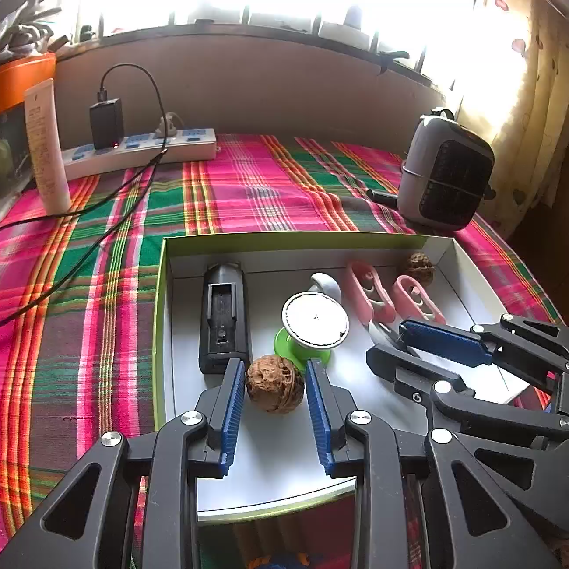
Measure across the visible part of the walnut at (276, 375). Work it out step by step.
Physical span ≈ 2.6 cm
Opposite edges: (271, 412), (279, 356)
Apparent span = √((279 - 271)² + (412 - 356)²) = 57 px
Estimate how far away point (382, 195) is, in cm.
29.8
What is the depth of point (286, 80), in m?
0.40
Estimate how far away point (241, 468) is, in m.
0.11
